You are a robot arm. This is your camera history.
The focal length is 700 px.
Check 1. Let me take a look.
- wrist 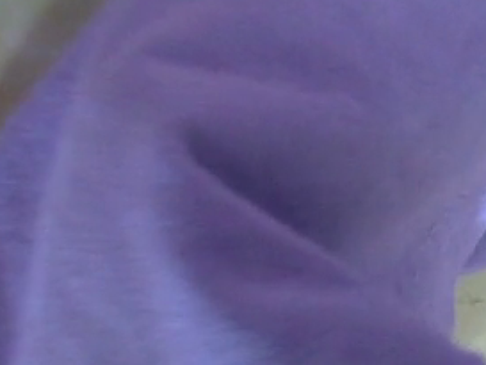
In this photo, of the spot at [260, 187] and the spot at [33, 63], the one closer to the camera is the spot at [260, 187].
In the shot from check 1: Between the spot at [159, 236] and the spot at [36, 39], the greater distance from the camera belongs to the spot at [36, 39].
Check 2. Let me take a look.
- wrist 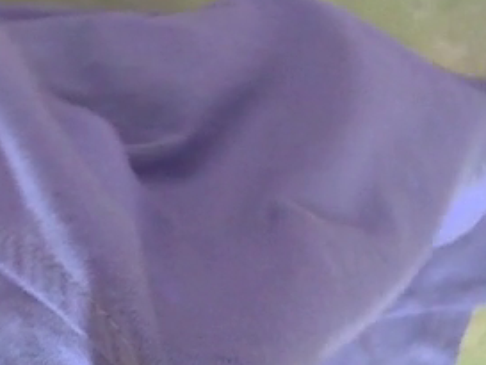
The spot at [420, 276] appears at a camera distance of 0.35 m.
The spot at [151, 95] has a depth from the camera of 0.27 m.
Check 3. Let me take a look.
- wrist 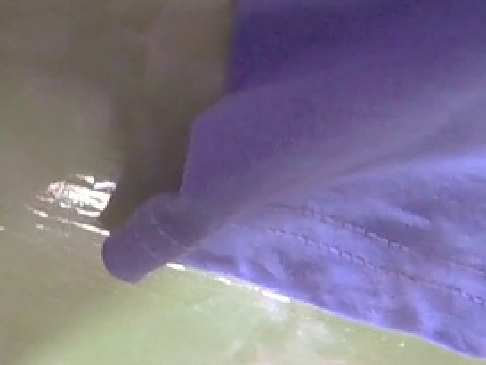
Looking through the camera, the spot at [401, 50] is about 0.15 m away.
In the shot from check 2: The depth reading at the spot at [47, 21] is 0.28 m.
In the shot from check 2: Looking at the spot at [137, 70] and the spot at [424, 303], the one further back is the spot at [424, 303].
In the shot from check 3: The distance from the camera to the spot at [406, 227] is 0.16 m.
